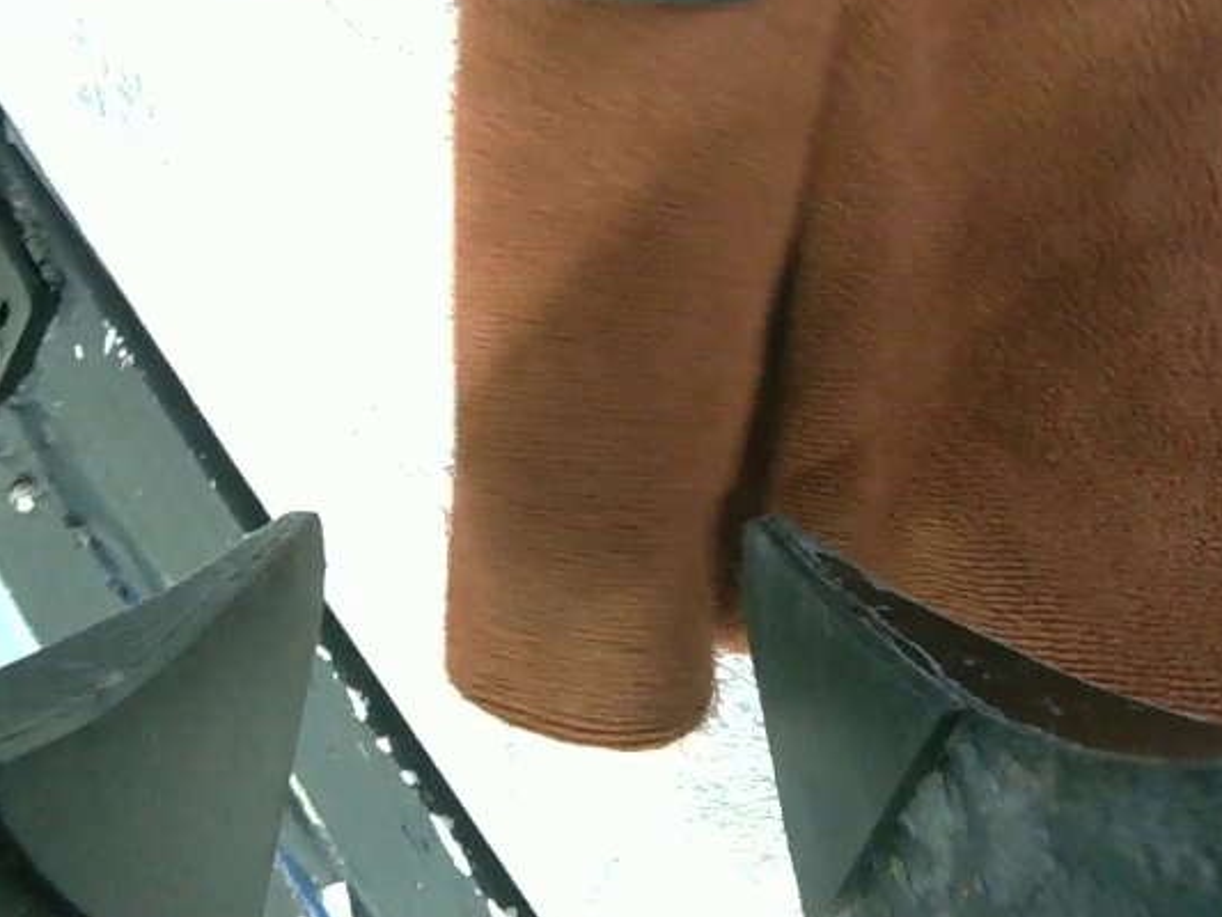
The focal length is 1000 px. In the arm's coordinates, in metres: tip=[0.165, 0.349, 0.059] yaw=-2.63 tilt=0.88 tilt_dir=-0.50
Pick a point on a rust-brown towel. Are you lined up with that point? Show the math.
Rust-brown towel: at (968, 241)
Where the gripper would land, going straight down: (558, 518)
Error right in the picture ≈ 0.053 m
Error up in the picture ≈ 0.043 m
Picture right, in the arm's axes = (cos(yaw), sin(yaw)) = (cos(-2.63), sin(-2.63)) = (-0.872, -0.490)
Picture up, in the arm's axes = (-sin(yaw), cos(yaw)) = (0.490, -0.872)
Move = error right × picture right + error up × picture up = 0.053 × (-0.872, -0.490) + 0.043 × (0.490, -0.872) = (-0.025, -0.063) m
Target = tip + move = (0.165, 0.349) + (-0.025, -0.063) = (0.140, 0.286) m
Length of the move = √((-0.025)² + (-0.063)²) = 0.068 m
Lined up (within 0.02 m)? 0.068 ≥ 0.02, so no
